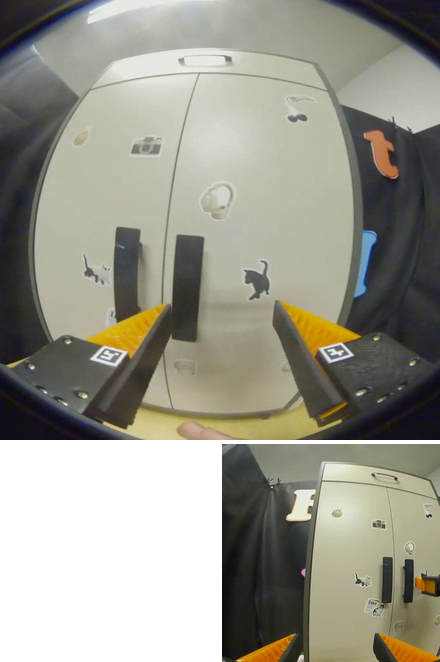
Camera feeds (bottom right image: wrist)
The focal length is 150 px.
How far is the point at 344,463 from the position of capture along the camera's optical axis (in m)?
0.507

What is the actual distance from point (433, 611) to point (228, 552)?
2.898 feet

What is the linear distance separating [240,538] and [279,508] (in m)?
0.367

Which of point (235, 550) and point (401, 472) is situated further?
point (235, 550)

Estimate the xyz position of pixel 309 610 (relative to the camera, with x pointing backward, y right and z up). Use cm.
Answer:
(-36.9, -5.9, -17.5)

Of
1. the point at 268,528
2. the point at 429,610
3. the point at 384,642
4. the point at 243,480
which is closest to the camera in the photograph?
the point at 384,642

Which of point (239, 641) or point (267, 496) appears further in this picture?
point (267, 496)

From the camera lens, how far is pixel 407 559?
15.23 inches

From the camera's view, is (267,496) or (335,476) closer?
(335,476)

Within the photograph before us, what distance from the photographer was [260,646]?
2.279ft

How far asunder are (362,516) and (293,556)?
517 mm

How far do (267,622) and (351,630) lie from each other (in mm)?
624

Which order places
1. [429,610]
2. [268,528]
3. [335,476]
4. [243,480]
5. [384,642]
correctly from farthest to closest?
1. [268,528]
2. [243,480]
3. [335,476]
4. [429,610]
5. [384,642]

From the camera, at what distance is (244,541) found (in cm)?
70.7

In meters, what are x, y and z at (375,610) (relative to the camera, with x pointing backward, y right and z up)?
(-0.371, 0.128, -0.182)

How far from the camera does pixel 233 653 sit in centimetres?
46.1

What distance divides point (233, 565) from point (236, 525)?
0.745ft

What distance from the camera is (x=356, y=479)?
479 millimetres

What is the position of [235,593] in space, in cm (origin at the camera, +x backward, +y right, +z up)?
(-60.9, -48.9, -21.5)

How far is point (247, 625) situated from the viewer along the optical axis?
64.3cm

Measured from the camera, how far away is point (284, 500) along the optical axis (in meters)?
0.915

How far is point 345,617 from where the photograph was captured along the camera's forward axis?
1.203 feet

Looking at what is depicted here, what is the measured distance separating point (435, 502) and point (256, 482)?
3.115 feet
